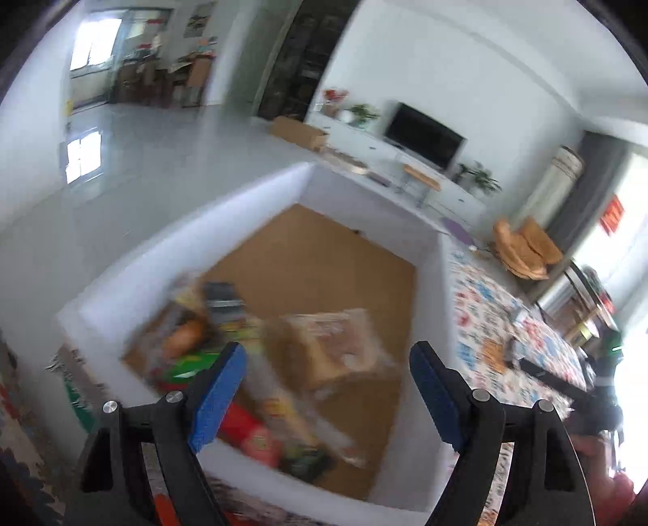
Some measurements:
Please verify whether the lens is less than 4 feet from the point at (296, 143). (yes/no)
No
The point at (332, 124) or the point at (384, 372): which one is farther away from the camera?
The point at (332, 124)
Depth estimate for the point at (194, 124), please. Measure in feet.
Approximately 7.3 feet
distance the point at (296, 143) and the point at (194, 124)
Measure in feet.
Approximately 4.2 feet
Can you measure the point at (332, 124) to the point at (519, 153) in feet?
Approximately 7.5 feet
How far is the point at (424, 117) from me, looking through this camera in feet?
Approximately 7.4 feet
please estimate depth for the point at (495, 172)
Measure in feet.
Approximately 7.4 feet
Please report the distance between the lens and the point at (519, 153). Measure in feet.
Approximately 6.5 feet
